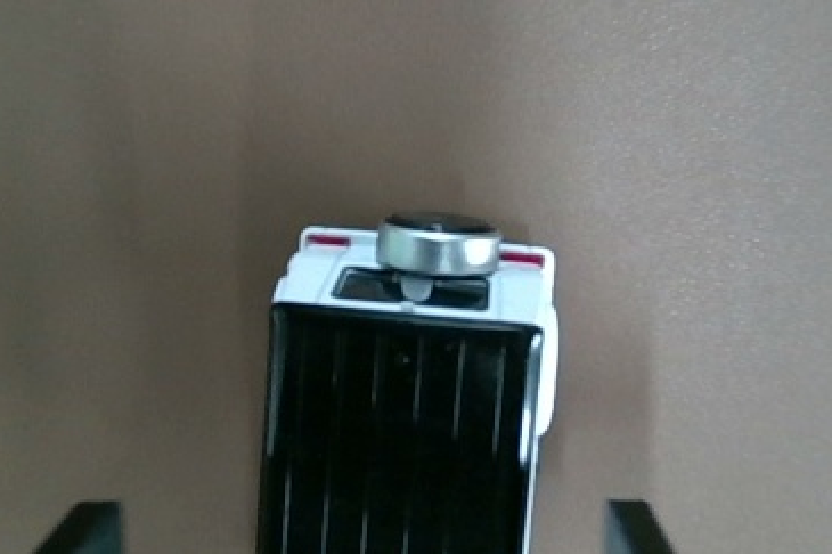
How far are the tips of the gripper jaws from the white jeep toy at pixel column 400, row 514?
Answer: I'd put it at 0.034 metres.
